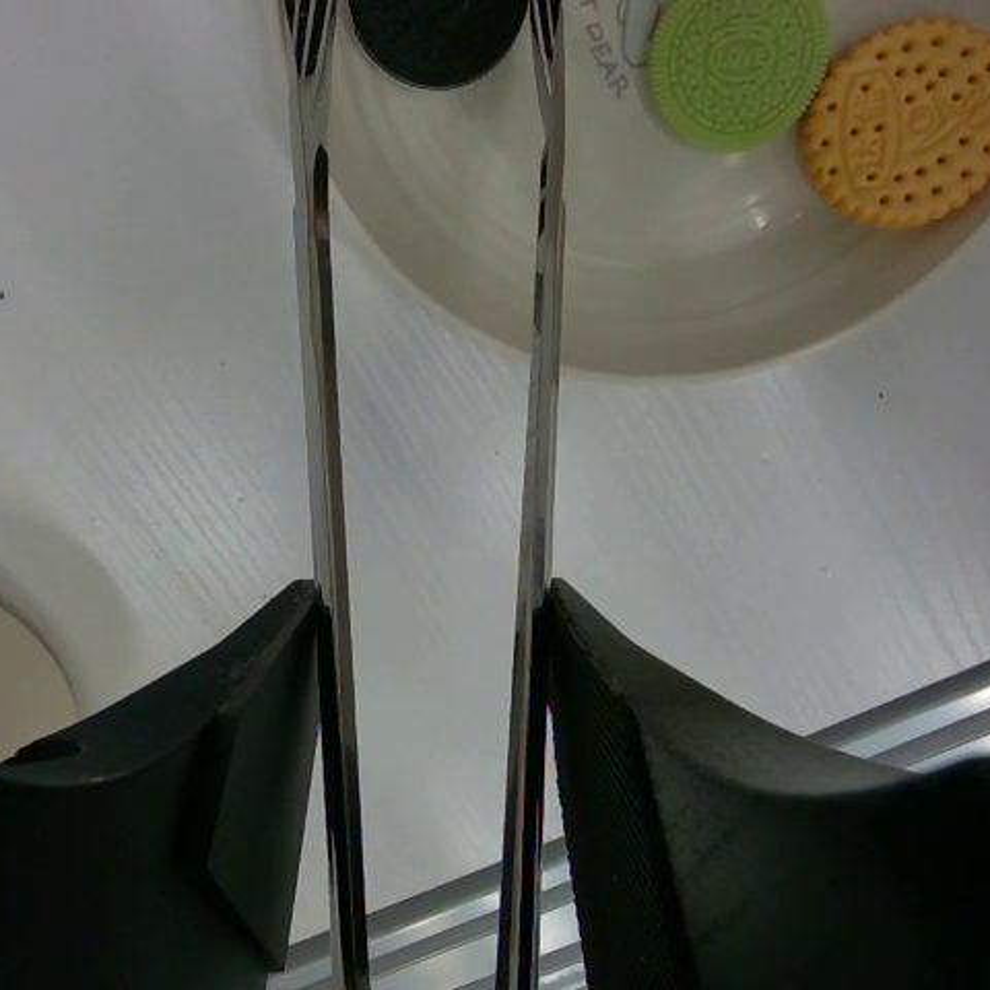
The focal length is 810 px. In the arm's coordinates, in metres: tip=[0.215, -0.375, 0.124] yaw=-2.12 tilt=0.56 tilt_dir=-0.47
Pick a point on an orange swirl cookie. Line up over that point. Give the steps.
Orange swirl cookie: at (910, 124)
Where the gripper would land: (448, 447)
Offset right in the image ≈ 0.115 m
Offset up in the image ≈ 0.090 m
Image right, in the arm's axes = (cos(yaw), sin(yaw)) = (cos(-2.12), sin(-2.12)) = (-0.522, -0.853)
Image up, in the arm's axes = (-sin(yaw), cos(yaw)) = (0.853, -0.522)
Move = offset right * image right + offset up * image up = 0.115 * (-0.522, -0.853) + 0.090 * (0.853, -0.522) = (0.017, -0.145) m
Target = tip + move = (0.215, -0.375) + (0.017, -0.145) = (0.232, -0.520) m
Length of the move = sqrt(0.017^2 + (-0.145)^2) = 0.146 m
Lined up before moving (within 0.02 m)? 0.146 >= 0.02, so no
